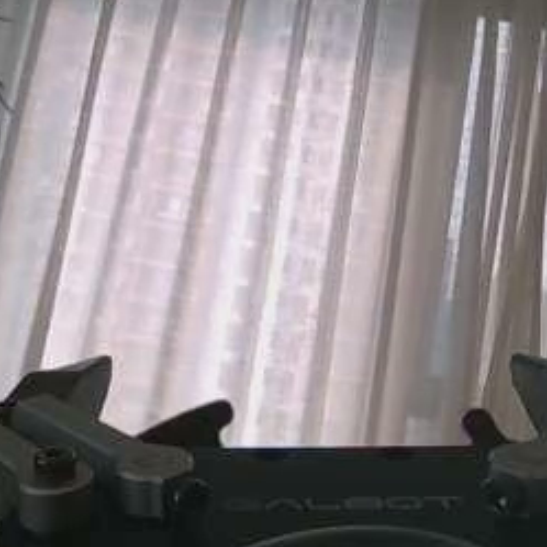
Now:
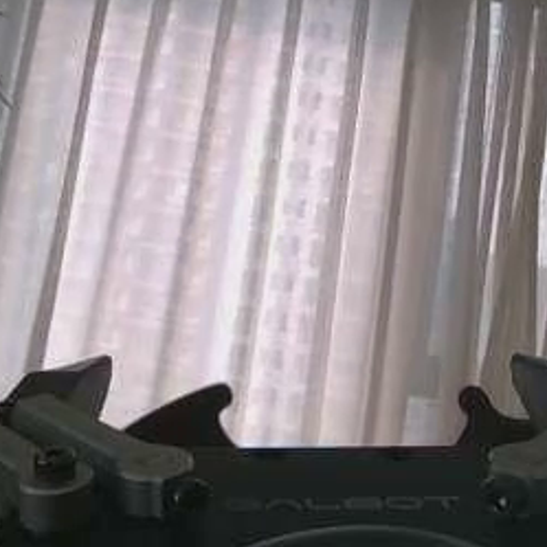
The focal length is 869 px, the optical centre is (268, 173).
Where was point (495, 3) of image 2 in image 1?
[503, 22]
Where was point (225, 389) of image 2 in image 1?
[225, 406]
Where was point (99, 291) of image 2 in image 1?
[97, 303]
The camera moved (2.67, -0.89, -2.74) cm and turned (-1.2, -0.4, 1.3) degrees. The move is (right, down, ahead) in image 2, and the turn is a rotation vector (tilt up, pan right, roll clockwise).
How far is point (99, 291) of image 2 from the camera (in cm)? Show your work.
Same point in image 1: (97, 303)
Lens distortion: small
Without the rotation = (97, 303) rotated by (1.2, 0.4, -1.3) degrees = (107, 288)
Disparity in x = 107 - 99 = 8 px, too small to triangulate
Depth by eye ≈ 245.4 cm
